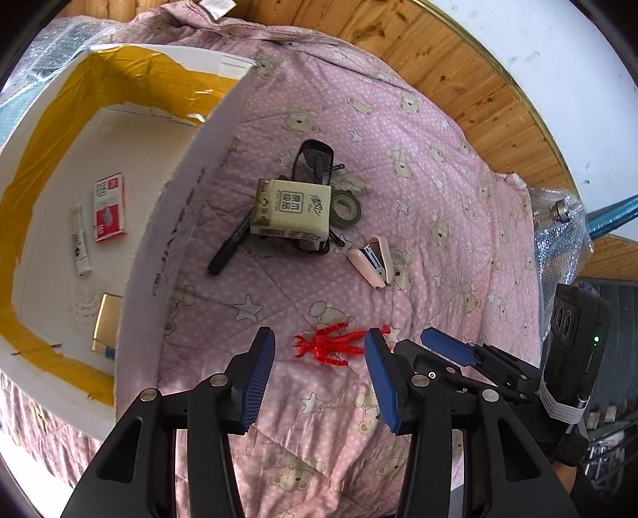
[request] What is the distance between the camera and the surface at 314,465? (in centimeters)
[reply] 22.2 cm
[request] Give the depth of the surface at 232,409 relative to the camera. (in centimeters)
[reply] 6.6 cm
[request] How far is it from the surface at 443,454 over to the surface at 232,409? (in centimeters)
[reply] 6.5 cm
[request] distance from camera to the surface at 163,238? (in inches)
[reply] 5.3 in
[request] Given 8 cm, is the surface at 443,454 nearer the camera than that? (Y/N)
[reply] Y
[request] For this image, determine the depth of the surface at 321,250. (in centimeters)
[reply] 26.8 cm
